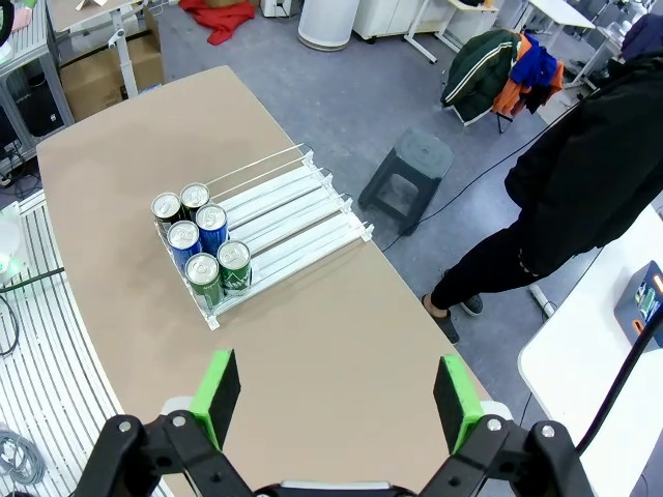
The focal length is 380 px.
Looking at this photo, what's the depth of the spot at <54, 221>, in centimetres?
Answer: Approximately 66.4 centimetres.
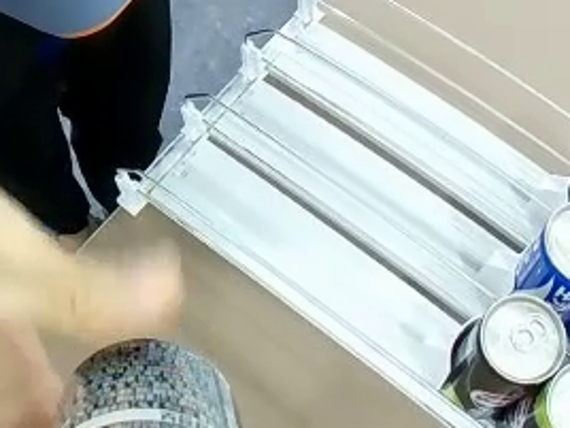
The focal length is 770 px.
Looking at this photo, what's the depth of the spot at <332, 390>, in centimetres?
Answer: Approximately 53.2 centimetres.
